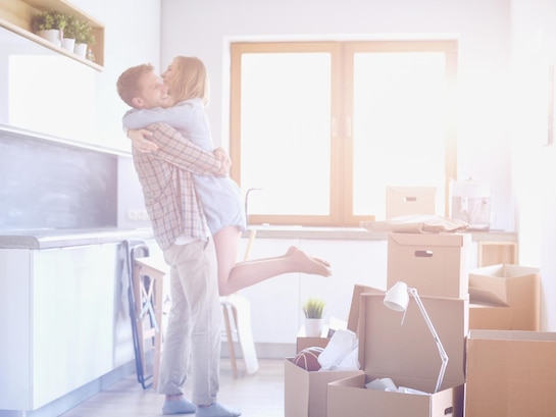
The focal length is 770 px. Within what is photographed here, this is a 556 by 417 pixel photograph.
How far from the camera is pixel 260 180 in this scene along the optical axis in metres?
5.54

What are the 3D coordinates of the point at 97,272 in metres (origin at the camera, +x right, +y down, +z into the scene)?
(-0.88, 0.31, 3.76)

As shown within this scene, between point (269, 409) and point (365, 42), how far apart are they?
2.87 metres

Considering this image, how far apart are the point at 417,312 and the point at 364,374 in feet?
0.79

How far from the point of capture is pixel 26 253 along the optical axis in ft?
10.3

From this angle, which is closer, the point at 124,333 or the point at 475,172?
the point at 124,333

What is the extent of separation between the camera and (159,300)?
405 cm

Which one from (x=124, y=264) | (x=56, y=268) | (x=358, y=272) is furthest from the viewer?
(x=358, y=272)

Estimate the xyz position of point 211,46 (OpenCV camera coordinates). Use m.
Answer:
(-0.47, -1.14, 5.40)

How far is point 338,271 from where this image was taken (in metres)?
4.87

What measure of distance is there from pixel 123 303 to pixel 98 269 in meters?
0.38

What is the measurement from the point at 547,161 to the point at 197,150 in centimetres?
169

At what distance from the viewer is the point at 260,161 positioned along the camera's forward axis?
554cm

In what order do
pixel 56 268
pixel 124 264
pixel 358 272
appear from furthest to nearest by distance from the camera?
pixel 358 272
pixel 124 264
pixel 56 268

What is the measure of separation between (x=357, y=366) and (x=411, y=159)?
319 cm

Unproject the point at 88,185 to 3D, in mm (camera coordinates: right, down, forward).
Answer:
(-1186, -147, 4811)

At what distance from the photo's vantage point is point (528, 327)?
3164mm

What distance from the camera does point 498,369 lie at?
192 cm

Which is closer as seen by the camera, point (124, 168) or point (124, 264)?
point (124, 264)

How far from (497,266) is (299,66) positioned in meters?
2.42

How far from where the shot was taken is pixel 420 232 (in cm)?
271

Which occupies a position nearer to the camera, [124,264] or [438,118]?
[124,264]

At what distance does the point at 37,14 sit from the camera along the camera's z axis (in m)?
3.84
